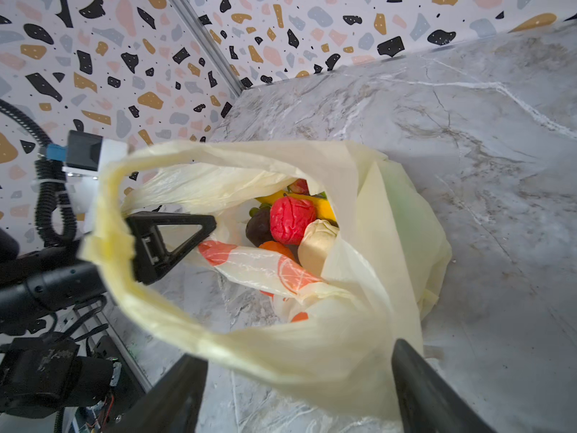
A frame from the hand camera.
The gripper's remaining advance to be level with the red fruit at <294, 212> is 23.8 cm.
With respect to the gripper tips, the lateral displacement of the red fruit at <294, 212> is 1.0 cm left.
